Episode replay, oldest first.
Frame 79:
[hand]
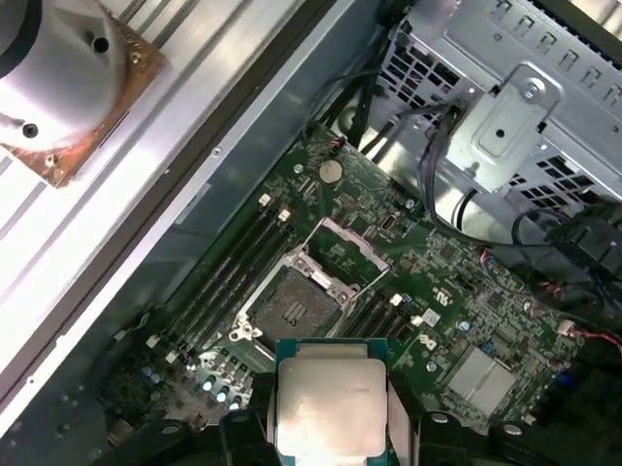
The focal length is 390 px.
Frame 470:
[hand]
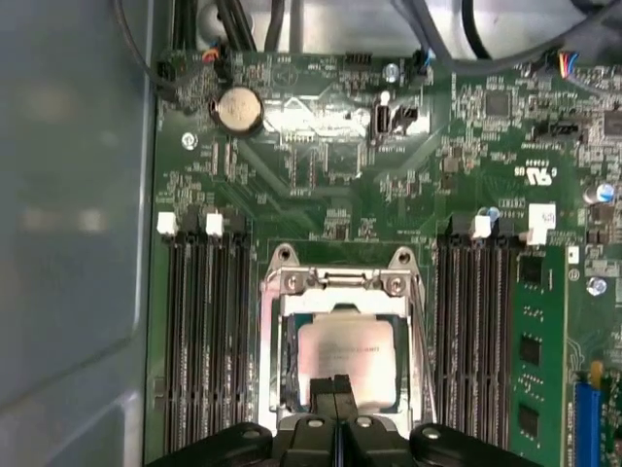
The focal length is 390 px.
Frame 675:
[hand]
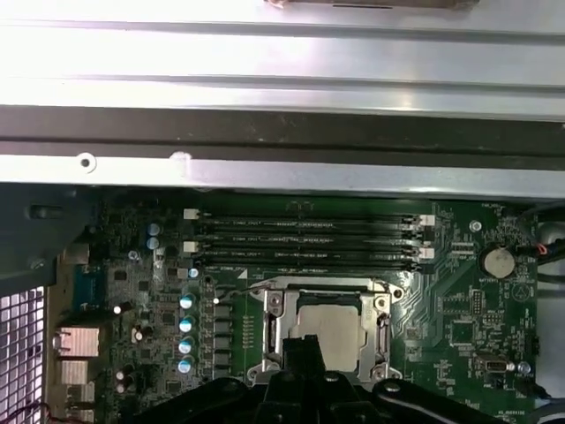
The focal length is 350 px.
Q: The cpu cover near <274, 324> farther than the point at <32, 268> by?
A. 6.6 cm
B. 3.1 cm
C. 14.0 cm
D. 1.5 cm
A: A
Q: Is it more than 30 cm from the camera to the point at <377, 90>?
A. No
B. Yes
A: A
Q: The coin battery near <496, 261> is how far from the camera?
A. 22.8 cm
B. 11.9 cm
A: A
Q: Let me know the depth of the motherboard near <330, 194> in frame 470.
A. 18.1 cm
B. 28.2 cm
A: A
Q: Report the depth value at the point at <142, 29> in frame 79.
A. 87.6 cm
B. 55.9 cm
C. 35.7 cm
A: C
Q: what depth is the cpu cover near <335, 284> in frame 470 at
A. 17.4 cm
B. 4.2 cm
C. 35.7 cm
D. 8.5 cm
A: A
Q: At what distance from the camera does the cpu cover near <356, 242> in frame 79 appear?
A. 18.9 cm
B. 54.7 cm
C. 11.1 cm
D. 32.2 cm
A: D
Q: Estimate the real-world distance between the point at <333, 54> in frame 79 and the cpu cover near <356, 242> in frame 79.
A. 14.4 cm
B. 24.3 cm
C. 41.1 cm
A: A
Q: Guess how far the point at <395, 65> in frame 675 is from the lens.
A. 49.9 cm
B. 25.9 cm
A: B
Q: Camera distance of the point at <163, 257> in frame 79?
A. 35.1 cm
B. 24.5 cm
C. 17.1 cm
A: B
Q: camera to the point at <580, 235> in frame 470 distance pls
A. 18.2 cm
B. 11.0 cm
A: A
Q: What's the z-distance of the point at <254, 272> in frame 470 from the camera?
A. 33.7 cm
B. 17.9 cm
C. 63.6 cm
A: B
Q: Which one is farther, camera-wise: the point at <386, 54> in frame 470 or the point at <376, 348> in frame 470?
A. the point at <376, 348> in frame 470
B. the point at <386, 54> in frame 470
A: B
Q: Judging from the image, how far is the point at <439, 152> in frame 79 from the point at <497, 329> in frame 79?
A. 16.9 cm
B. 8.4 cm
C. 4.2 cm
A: A
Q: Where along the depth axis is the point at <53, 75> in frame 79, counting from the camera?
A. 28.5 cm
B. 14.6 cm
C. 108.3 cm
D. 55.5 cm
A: A
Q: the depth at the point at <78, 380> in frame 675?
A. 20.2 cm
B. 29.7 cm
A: A
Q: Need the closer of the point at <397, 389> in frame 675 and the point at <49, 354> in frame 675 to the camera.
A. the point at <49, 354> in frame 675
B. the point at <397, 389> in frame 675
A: B
